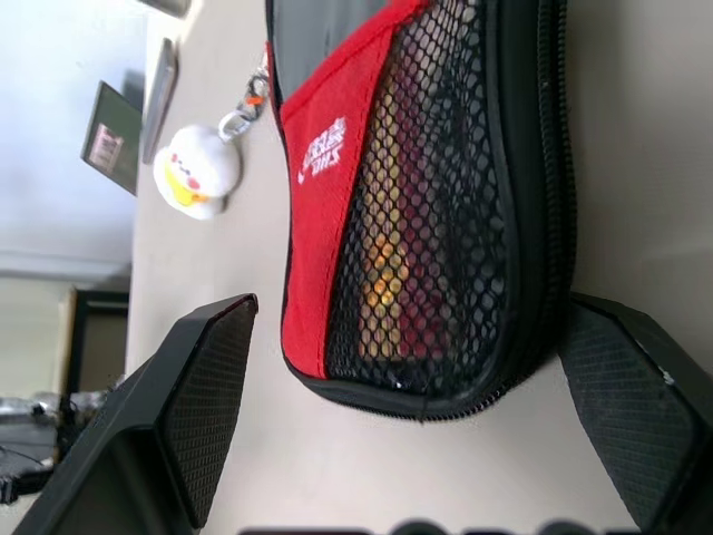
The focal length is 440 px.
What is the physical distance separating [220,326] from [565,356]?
6.9 cm

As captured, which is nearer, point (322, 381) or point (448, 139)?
point (448, 139)

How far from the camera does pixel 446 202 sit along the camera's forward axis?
0.105 metres

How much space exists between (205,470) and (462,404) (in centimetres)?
5.3

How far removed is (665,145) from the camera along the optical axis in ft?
0.282

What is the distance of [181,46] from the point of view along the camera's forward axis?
1.619 ft

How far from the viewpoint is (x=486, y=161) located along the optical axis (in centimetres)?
9.2

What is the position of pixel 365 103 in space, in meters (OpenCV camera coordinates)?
(0.005, -0.052, 0.138)

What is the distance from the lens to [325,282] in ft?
0.490

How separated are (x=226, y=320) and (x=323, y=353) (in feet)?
0.225

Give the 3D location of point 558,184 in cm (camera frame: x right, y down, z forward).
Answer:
(4.2, -1.7, 8.9)

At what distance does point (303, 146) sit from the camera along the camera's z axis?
177 millimetres

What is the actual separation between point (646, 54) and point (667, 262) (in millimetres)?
43

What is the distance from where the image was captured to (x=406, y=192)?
0.394ft

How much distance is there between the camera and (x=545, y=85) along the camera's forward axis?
90mm

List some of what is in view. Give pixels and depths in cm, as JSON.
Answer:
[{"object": "table tennis paddle", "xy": [390, 279], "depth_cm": 12.1}]

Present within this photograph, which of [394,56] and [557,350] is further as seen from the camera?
[394,56]
